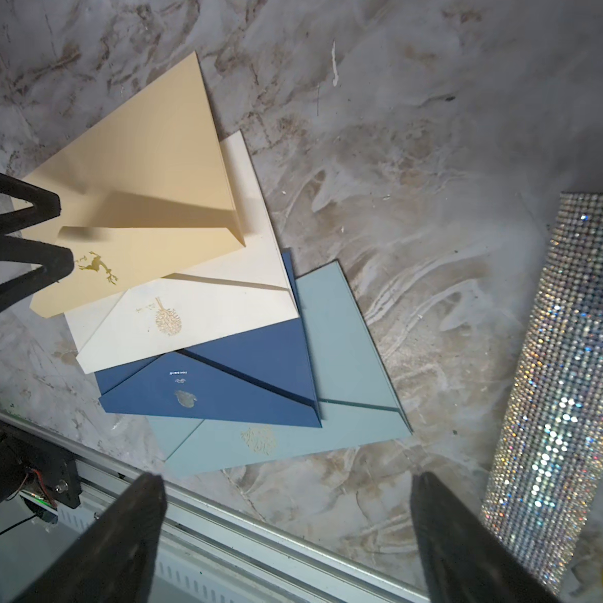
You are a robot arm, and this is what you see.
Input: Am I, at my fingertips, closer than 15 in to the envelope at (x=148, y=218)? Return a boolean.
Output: True
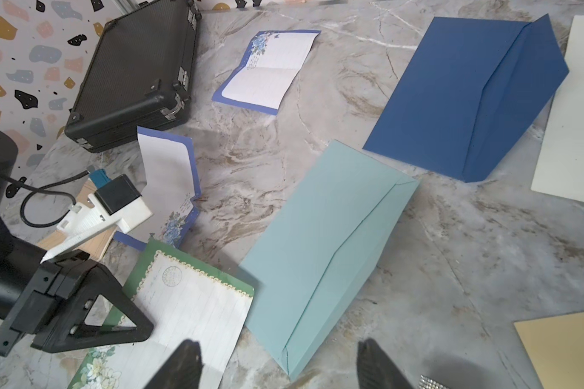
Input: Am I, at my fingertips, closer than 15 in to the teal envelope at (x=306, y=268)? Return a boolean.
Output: True
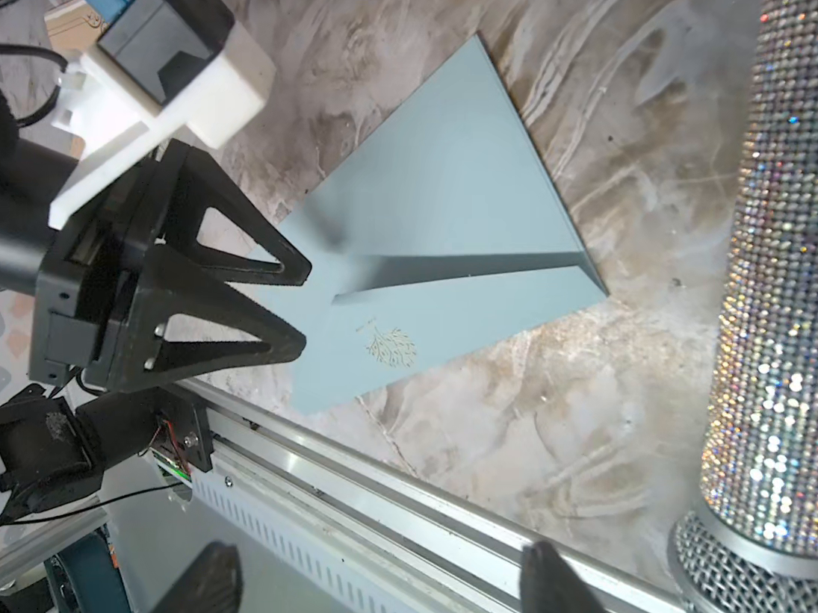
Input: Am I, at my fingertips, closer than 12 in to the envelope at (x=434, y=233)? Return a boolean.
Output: True
